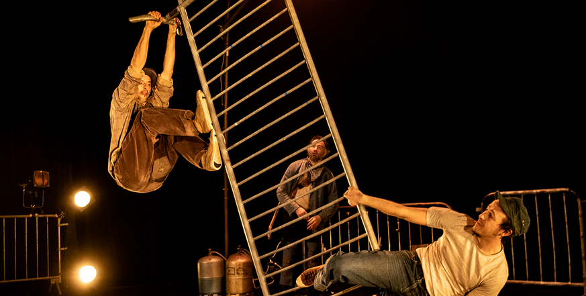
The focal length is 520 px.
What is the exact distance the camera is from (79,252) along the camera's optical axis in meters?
6.16

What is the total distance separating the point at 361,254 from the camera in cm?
256

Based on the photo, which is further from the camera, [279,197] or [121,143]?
[279,197]

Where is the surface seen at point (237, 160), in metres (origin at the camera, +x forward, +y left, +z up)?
(7.27, 0.77, -0.18)

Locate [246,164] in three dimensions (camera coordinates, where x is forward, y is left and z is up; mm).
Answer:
(7469, 666, -241)

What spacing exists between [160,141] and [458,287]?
5.94ft

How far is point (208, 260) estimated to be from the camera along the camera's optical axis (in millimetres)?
5565

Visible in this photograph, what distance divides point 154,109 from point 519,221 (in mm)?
1967

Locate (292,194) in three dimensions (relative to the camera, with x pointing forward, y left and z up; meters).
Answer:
(4.81, 0.01, -0.43)

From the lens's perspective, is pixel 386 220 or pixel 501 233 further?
pixel 386 220

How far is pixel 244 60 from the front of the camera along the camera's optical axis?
24.4 feet

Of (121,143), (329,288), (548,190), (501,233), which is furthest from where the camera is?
(329,288)

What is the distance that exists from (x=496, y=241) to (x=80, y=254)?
5.15 meters

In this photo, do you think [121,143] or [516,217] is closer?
[516,217]

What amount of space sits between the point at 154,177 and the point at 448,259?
5.60ft

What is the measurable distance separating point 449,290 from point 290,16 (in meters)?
1.59

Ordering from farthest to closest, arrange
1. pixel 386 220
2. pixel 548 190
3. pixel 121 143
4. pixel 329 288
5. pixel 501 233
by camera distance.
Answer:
pixel 386 220, pixel 329 288, pixel 548 190, pixel 121 143, pixel 501 233

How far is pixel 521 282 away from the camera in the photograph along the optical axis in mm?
4483

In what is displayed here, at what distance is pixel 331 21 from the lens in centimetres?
725

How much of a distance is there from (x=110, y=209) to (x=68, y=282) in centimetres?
99

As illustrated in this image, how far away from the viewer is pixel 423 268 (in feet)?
8.54

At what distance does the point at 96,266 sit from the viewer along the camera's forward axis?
6274mm

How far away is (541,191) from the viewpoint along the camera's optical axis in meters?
4.25
